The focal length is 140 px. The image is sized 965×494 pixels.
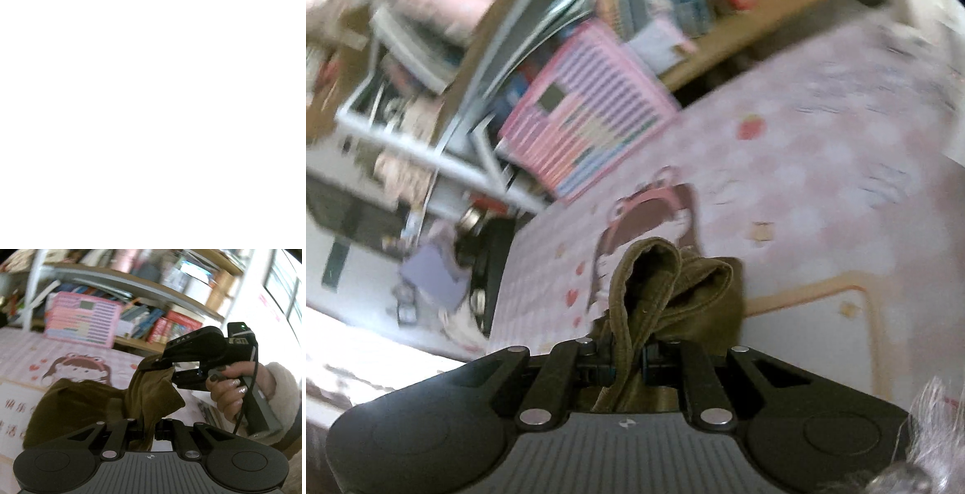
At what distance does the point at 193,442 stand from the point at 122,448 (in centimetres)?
3.9

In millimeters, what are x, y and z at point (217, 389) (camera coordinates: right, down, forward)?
(81, 12, 160)

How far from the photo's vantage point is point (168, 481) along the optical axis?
0.043 m

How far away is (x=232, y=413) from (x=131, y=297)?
0.610 m

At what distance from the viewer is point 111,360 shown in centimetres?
44.4

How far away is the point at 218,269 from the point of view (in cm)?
48.7

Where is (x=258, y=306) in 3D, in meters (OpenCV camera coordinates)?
(0.552, -0.376, 0.503)

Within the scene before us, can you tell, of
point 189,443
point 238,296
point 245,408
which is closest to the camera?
point 189,443

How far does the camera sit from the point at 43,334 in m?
0.476

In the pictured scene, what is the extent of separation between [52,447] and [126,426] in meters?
0.051

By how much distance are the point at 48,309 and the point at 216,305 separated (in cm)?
80.9

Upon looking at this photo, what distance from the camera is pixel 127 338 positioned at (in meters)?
0.602

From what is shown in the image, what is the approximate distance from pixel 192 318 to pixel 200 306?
8.5 centimetres

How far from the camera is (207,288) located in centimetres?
51.7

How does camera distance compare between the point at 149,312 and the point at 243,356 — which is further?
the point at 149,312

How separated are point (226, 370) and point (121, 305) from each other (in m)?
0.541

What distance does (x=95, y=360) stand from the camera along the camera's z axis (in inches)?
16.63

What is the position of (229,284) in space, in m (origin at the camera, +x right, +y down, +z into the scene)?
(0.406, -0.494, 0.527)

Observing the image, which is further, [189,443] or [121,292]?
[121,292]

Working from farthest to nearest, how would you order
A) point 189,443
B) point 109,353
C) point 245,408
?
point 109,353
point 245,408
point 189,443

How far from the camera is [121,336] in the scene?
0.598 m

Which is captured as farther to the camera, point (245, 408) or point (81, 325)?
point (81, 325)

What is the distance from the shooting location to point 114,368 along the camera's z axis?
0.415 m
